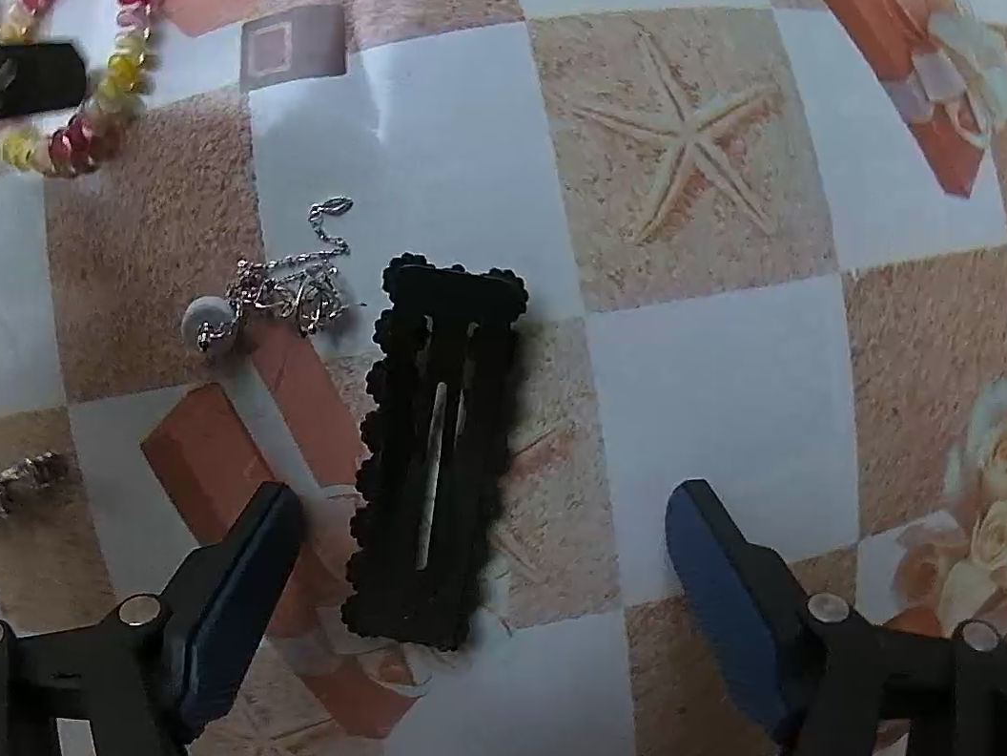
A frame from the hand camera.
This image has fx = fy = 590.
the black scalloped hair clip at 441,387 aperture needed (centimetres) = 2.6
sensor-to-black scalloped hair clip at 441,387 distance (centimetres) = 10.7
